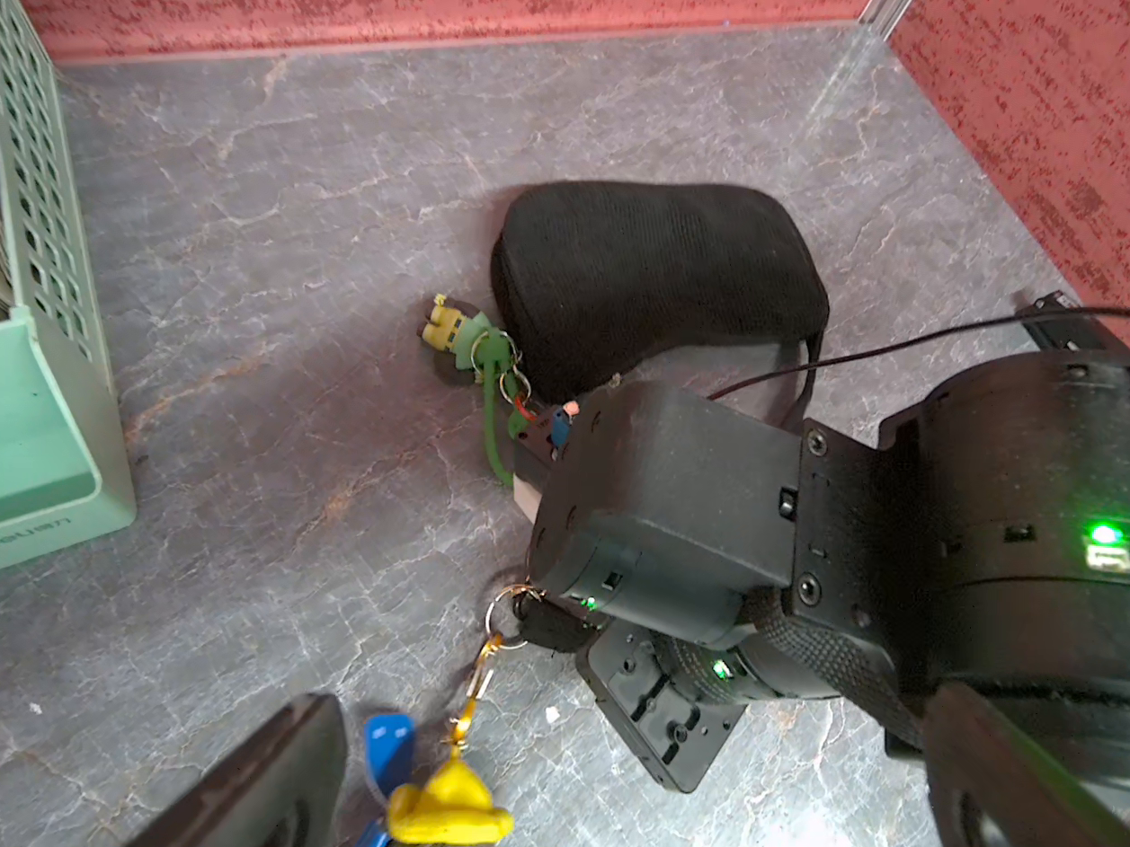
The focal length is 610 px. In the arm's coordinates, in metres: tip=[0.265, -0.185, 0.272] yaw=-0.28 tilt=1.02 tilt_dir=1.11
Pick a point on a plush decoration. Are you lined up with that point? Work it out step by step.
Plush decoration: pixel (447, 811)
Going straight down, the gripper lands at: (487, 743)
Gap right in the picture ~ -0.018 m
Gap up in the picture ~ -0.026 m
Picture right, in the arm's axes = (cos(yaw), sin(yaw)) = (cos(-0.28), sin(-0.28)) = (0.961, -0.276)
Picture up, in the arm's axes = (-sin(yaw), cos(yaw)) = (0.276, 0.961)
Move = gap right * picture right + gap up * picture up = -0.018 * (0.961, -0.276) + (-0.026) * (0.276, 0.961) = (-0.024, -0.020) m
Target = tip + move = (0.265, -0.185) + (-0.024, -0.020) = (0.241, -0.205) m
Length of the move = sqrt((-0.024)**2 + (-0.020)**2) = 0.031 m
Lined up (within 0.02 m)? 0.031 >= 0.02, so no
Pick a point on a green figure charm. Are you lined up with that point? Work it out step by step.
Green figure charm: pixel (469, 335)
Going straight down, the gripper lands at: (487, 743)
Gap right in the picture ~ -0.038 m
Gap up in the picture ~ 0.214 m
Picture right, in the arm's axes = (cos(yaw), sin(yaw)) = (cos(-0.28), sin(-0.28)) = (0.961, -0.276)
Picture up, in the arm's axes = (-sin(yaw), cos(yaw)) = (0.276, 0.961)
Move = gap right * picture right + gap up * picture up = -0.038 * (0.961, -0.276) + 0.214 * (0.276, 0.961) = (0.023, 0.216) m
Target = tip + move = (0.265, -0.185) + (0.023, 0.216) = (0.288, 0.031) m
Length of the move = sqrt(0.023**2 + 0.216**2) = 0.217 m
Lined up (within 0.02 m)? 0.217 >= 0.02, so no
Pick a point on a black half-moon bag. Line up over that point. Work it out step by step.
Black half-moon bag: pixel (662, 278)
Going straight down, the gripper lands at: (487, 743)
Gap right in the picture ~ 0.097 m
Gap up in the picture ~ 0.287 m
Picture right, in the arm's axes = (cos(yaw), sin(yaw)) = (cos(-0.28), sin(-0.28)) = (0.961, -0.276)
Picture up, in the arm's axes = (-sin(yaw), cos(yaw)) = (0.276, 0.961)
Move = gap right * picture right + gap up * picture up = 0.097 * (0.961, -0.276) + 0.287 * (0.276, 0.961) = (0.172, 0.249) m
Target = tip + move = (0.265, -0.185) + (0.172, 0.249) = (0.437, 0.064) m
Length of the move = sqrt(0.172**2 + 0.249**2) = 0.303 m
Already lined up (within 0.02 m)? 0.303 >= 0.02, so no
